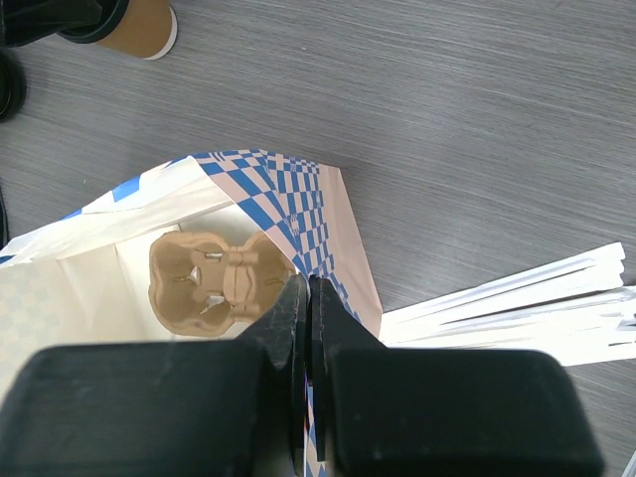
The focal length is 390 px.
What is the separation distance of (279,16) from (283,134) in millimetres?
112

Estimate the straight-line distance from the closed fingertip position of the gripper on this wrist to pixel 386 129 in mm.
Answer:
258

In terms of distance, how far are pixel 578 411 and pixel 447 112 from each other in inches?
14.19

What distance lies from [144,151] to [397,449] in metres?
0.454

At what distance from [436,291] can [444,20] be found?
249 mm

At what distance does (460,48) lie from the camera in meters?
0.344

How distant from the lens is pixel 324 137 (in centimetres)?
38.0

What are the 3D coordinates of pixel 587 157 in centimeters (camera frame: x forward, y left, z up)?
(33.6, -23.4, 7.0)

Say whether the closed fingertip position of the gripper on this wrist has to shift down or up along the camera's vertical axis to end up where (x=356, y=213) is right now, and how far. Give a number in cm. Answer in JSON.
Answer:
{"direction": "up", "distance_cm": 4.3}

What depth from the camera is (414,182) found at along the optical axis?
1.211 feet

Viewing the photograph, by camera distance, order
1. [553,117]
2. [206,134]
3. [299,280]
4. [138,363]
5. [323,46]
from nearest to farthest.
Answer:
1. [138,363]
2. [299,280]
3. [553,117]
4. [323,46]
5. [206,134]

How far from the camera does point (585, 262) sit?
0.346m

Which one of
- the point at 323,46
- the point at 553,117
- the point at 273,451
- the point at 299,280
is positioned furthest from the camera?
the point at 323,46

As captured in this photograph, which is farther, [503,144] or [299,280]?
[503,144]

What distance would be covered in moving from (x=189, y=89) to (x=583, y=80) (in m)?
0.369

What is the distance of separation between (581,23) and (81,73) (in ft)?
1.617

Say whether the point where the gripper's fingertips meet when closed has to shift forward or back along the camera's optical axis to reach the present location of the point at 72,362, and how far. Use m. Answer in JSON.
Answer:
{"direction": "back", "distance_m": 0.116}

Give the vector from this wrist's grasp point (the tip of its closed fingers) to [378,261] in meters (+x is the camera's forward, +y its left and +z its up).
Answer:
(0.238, -0.061, -0.006)

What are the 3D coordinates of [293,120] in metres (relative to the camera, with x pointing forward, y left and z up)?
(0.384, 0.026, 0.116)

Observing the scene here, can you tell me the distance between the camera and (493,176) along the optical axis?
354 mm

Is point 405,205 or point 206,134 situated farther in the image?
point 206,134

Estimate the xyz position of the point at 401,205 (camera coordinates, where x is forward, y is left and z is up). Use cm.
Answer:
(37.4, -7.9, 3.2)

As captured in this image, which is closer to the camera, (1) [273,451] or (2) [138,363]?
(2) [138,363]

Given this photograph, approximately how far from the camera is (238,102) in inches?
15.48

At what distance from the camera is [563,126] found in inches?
13.25

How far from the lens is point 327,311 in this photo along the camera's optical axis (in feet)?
0.341

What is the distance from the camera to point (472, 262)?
1.209 ft
